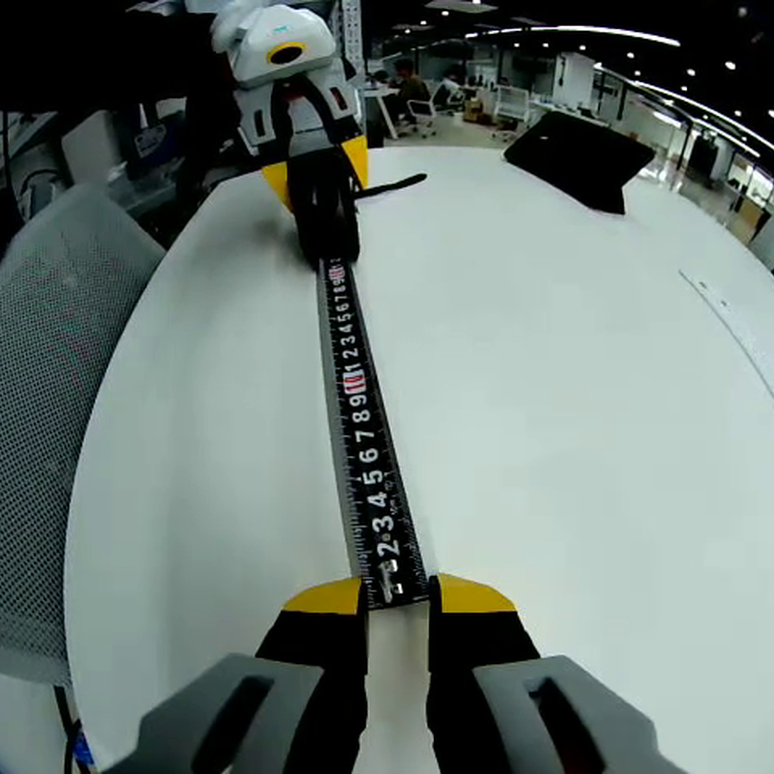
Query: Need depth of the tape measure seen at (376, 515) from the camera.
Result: 0.131 metres
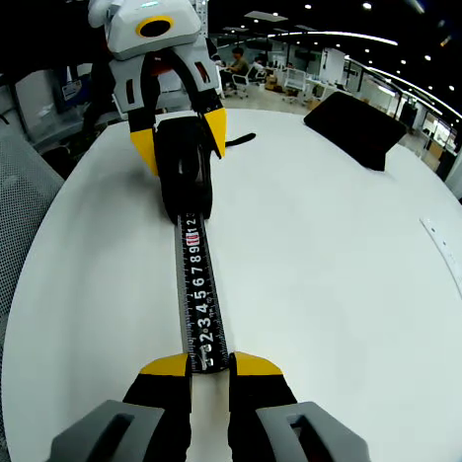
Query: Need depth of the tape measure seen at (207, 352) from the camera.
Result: 0.114 metres
